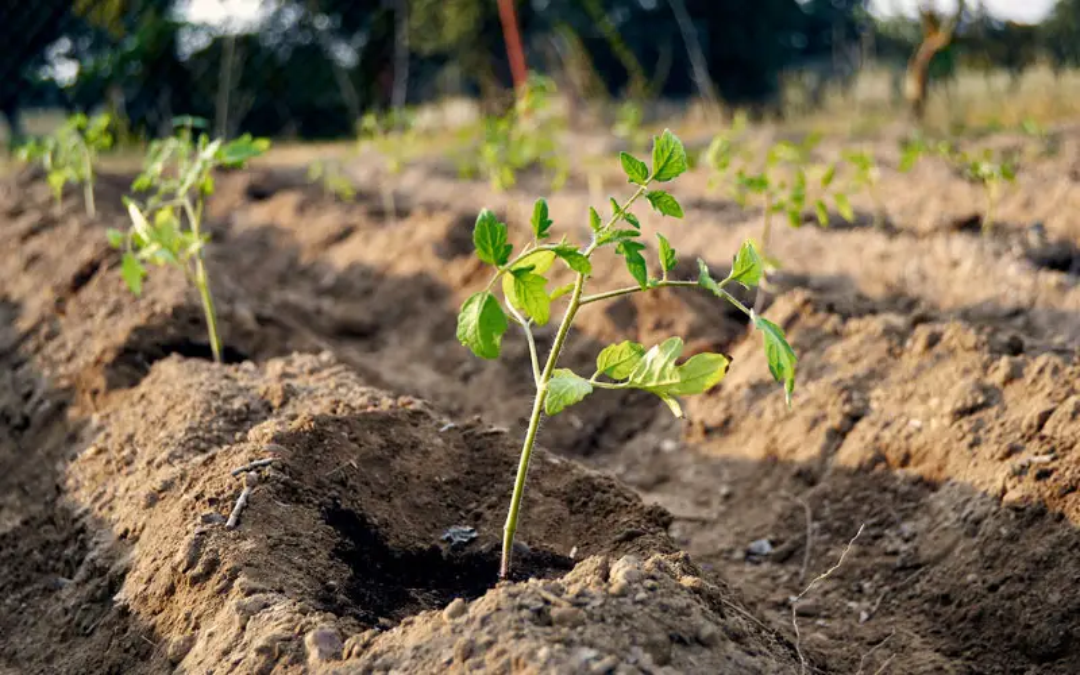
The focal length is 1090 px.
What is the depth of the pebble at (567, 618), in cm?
210.5
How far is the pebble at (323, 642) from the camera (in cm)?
223.8
